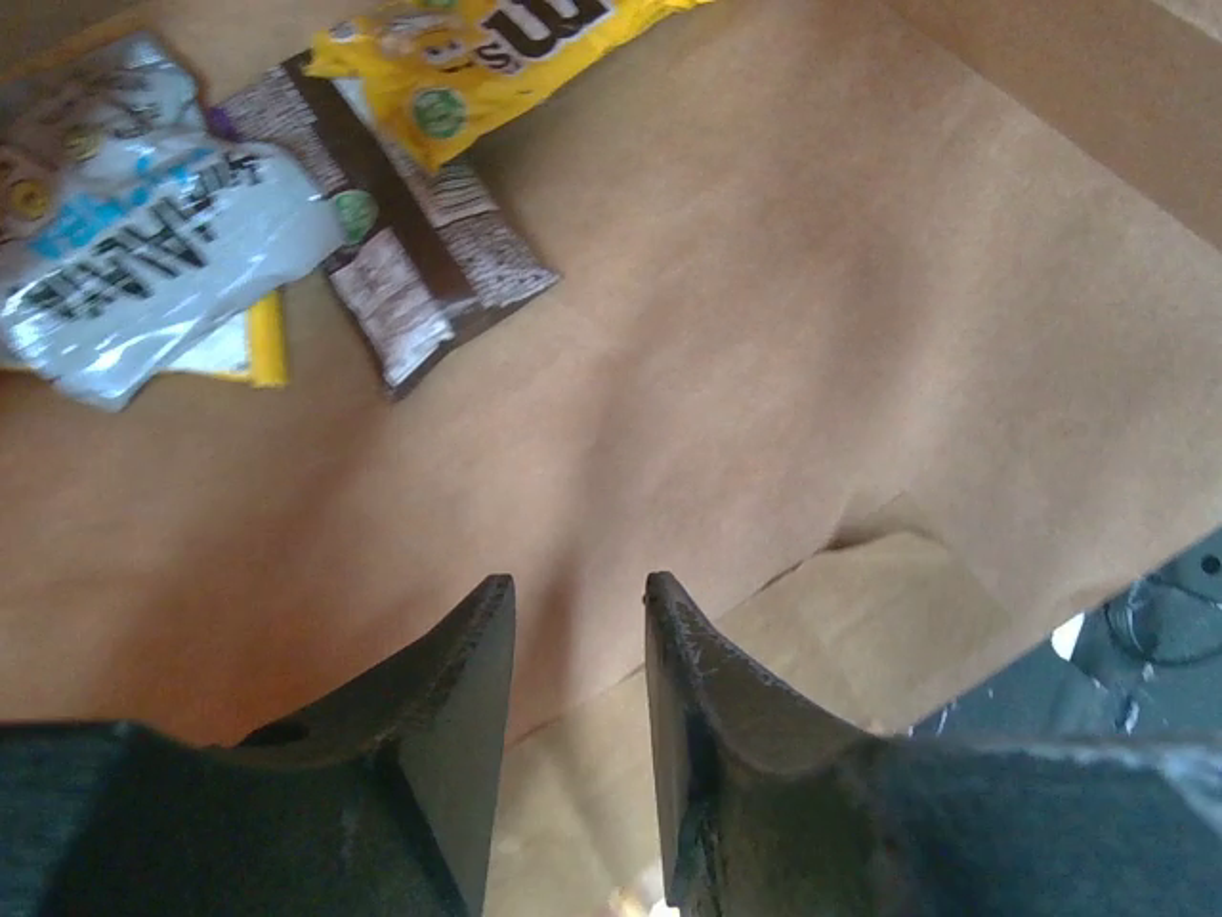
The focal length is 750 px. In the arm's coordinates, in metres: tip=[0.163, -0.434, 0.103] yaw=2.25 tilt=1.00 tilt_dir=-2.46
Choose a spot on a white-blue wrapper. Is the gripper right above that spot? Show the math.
White-blue wrapper: at (144, 230)
Going straight down, the gripper lands at: (588, 589)
Offset right in the picture: about -0.125 m
Offset up in the picture: about 0.098 m
Picture right, in the arm's axes = (cos(yaw), sin(yaw)) = (cos(2.25), sin(2.25)) = (-0.628, 0.778)
Picture up, in the arm's axes = (-sin(yaw), cos(yaw)) = (-0.778, -0.628)
Move = offset right * picture right + offset up * picture up = -0.125 * (-0.628, 0.778) + 0.098 * (-0.778, -0.628) = (0.002, -0.159) m
New position = tip + move = (0.163, -0.434) + (0.002, -0.159) = (0.165, -0.593) m
Distance to move = sqrt(0.002^2 + (-0.159)^2) = 0.159 m
Lined up (within 0.02 m)? 0.159 >= 0.02, so no
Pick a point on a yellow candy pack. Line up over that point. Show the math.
Yellow candy pack: at (499, 46)
Going straight down, the gripper lands at: (588, 589)
Offset right in the picture: about -0.029 m
Offset up in the picture: about 0.165 m
Picture right, in the arm's axes = (cos(yaw), sin(yaw)) = (cos(2.25), sin(2.25)) = (-0.628, 0.778)
Picture up, in the arm's axes = (-sin(yaw), cos(yaw)) = (-0.778, -0.628)
Move = offset right * picture right + offset up * picture up = -0.029 * (-0.628, 0.778) + 0.165 * (-0.778, -0.628) = (-0.110, -0.126) m
New position = tip + move = (0.163, -0.434) + (-0.110, -0.126) = (0.053, -0.560) m
Distance to move = sqrt((-0.110)^2 + (-0.126)^2) = 0.167 m
Already lined up (within 0.02 m)? 0.167 >= 0.02, so no
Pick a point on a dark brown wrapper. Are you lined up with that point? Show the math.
Dark brown wrapper: at (411, 251)
Going straight down, the gripper lands at: (588, 589)
Offset right in the picture: about -0.054 m
Offset up in the picture: about 0.099 m
Picture right, in the arm's axes = (cos(yaw), sin(yaw)) = (cos(2.25), sin(2.25)) = (-0.628, 0.778)
Picture up, in the arm's axes = (-sin(yaw), cos(yaw)) = (-0.778, -0.628)
Move = offset right * picture right + offset up * picture up = -0.054 * (-0.628, 0.778) + 0.099 * (-0.778, -0.628) = (-0.043, -0.104) m
New position = tip + move = (0.163, -0.434) + (-0.043, -0.104) = (0.120, -0.538) m
Distance to move = sqrt((-0.043)^2 + (-0.104)^2) = 0.113 m
Lined up (within 0.02 m)? 0.113 >= 0.02, so no
